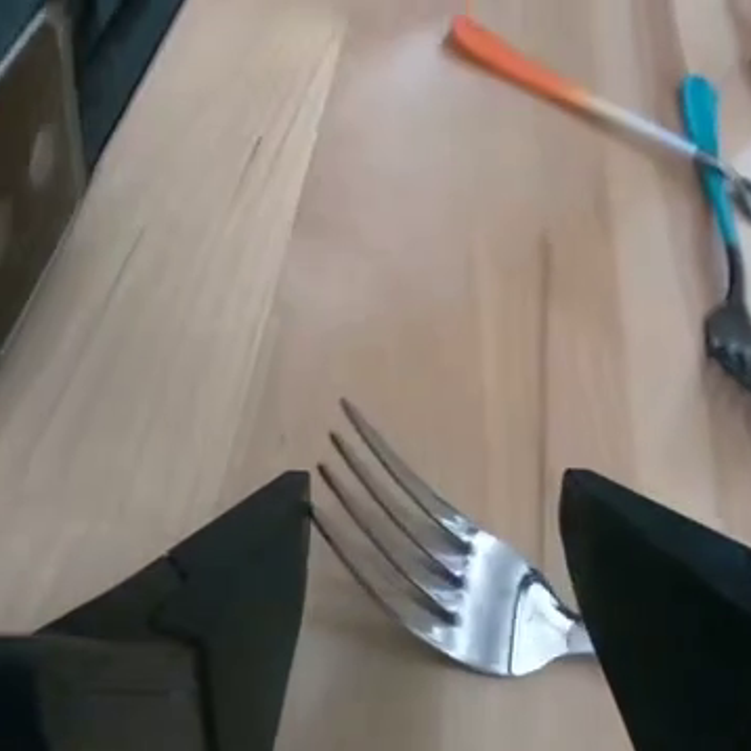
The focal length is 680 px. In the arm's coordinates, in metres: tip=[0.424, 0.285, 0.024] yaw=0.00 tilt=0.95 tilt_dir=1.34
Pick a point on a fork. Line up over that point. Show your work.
Fork: pixel (445, 575)
Going straight down, the gripper lands at: (385, 538)
Offset right in the picture ≈ 0.012 m
Offset up in the picture ≈ -0.006 m
Picture right, in the arm's axes = (cos(yaw), sin(yaw)) = (cos(0.00), sin(0.00)) = (1.000, 0.000)
Picture up, in the arm's axes = (-sin(yaw), cos(yaw)) = (0.000, 1.000)
Move = offset right · picture right + offset up · picture up = 0.012 · (1.000, 0.000) + (-0.006) · (0.000, 1.000) = (0.012, -0.006) m
Target = tip + move = (0.424, 0.285) + (0.012, -0.006) = (0.436, 0.279) m
Distance to move = √(0.012² + (-0.006)²) = 0.013 m
Lined up already (within 0.02 m)? 0.013 < 0.02, so yes
